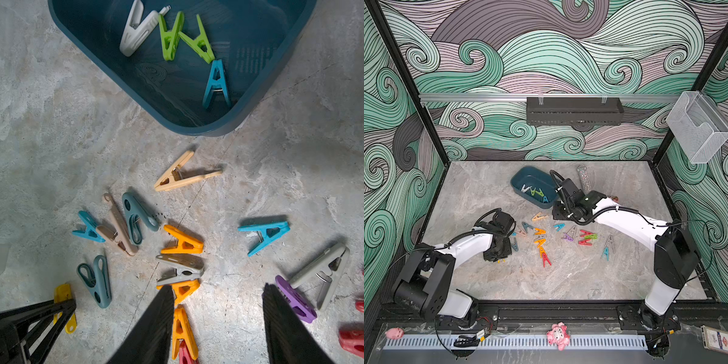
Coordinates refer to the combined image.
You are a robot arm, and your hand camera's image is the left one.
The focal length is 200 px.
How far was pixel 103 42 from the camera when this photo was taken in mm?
269

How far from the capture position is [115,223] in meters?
0.251

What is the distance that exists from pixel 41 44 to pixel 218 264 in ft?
1.204

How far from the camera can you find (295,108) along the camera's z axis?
188 millimetres

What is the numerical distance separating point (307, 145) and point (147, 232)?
0.638ft

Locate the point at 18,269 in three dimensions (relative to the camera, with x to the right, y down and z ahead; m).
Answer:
(-0.227, 0.116, 0.328)

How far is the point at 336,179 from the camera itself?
172 millimetres

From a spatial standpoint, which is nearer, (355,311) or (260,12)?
(355,311)

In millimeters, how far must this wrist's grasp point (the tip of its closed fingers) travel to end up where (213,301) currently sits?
144

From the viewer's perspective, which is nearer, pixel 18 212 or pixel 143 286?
pixel 143 286

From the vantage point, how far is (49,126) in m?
0.311

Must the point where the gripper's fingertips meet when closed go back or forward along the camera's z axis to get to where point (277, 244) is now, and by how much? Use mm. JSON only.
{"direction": "forward", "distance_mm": 99}

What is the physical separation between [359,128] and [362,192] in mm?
55

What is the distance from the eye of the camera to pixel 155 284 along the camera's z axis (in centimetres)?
24.6

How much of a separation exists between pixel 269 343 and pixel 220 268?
0.450ft

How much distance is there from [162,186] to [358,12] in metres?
0.246

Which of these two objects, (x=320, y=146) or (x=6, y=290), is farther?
(x=6, y=290)

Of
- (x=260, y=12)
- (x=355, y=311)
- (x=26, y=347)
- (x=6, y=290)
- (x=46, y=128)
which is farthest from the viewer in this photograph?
(x=6, y=290)

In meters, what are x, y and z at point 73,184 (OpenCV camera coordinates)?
(-0.140, 0.003, 0.293)

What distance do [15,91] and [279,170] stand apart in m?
0.383

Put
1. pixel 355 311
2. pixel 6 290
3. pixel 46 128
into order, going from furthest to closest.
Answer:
pixel 6 290 → pixel 46 128 → pixel 355 311

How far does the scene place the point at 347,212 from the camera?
0.168m

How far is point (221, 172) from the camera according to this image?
0.214m

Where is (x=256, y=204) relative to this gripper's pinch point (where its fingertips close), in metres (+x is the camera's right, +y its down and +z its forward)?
(0.062, -0.028, 0.107)

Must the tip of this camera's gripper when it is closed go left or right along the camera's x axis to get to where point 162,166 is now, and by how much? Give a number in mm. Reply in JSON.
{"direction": "left", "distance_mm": 35}

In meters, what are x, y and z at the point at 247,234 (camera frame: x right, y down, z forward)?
(0.069, 0.050, 0.205)

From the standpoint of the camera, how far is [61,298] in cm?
29.1
